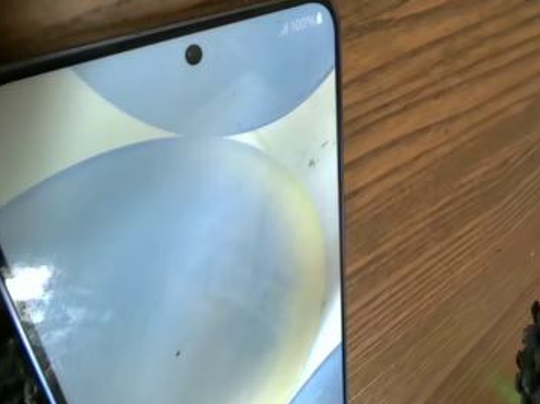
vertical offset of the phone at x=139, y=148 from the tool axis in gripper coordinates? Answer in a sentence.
The TCP, moving up or down in the gripper frame to center on the phone at x=139, y=148, needs to go 3.7 cm up.
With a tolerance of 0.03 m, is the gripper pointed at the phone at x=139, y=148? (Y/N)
N
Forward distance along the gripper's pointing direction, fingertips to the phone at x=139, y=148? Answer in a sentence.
Only counting the approach direction, the phone at x=139, y=148 is forward of the fingertip plane by 0.7 cm.
